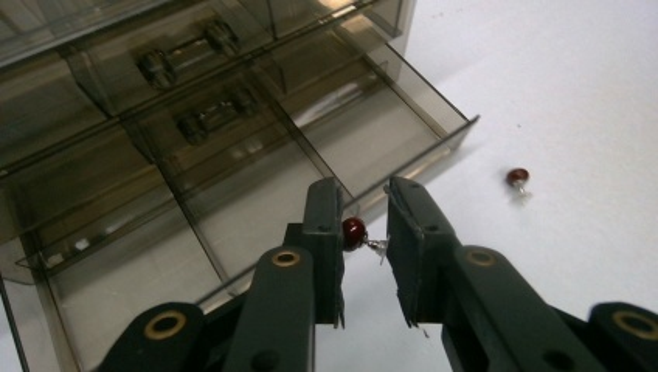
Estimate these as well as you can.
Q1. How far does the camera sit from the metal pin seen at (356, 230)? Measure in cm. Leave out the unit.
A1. 9.4

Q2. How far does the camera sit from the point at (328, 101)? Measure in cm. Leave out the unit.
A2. 21.1

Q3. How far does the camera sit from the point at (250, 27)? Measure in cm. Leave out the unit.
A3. 13.0

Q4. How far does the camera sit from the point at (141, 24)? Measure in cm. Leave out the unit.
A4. 10.6

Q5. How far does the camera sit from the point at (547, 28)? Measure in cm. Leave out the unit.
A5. 25.0

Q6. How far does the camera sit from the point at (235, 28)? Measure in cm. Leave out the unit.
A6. 12.6

